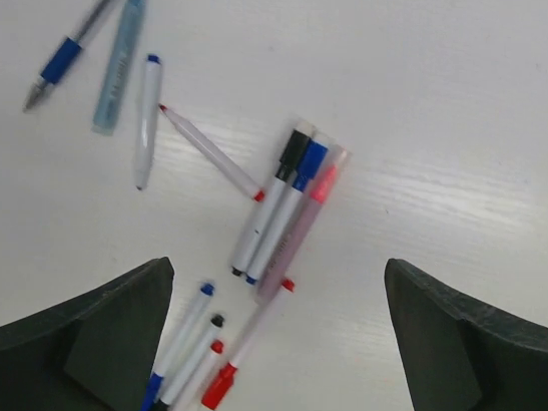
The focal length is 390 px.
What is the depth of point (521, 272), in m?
0.286
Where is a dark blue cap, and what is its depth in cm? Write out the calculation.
Pixel: (316, 151)
Edges: (297, 189), (320, 144)
Size in pixels = √((320 − 297)² + (189 − 144)²) = 51 px
Real size ≈ 3.2 cm
Distance from the camera = focal length × real size / size in pixels = 390 × 3.2 / 51 = 24.5 cm
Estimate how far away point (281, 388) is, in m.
0.283
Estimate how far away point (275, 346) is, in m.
0.279
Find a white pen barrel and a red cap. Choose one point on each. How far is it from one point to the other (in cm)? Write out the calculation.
White pen barrel: at (253, 232), depth ≈ 26.0 cm
Red cap: at (224, 380), depth ≈ 26.9 cm
Difference across the image ≈ 10.5 cm
Depth difference = 26.9 − 26.0 = 0.9 cm
Distance = √(difference across the image² + depth difference²) = √(10.5² + 0.9²) = 10.5 cm
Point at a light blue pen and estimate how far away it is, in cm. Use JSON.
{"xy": [108, 106], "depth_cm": 24.2}
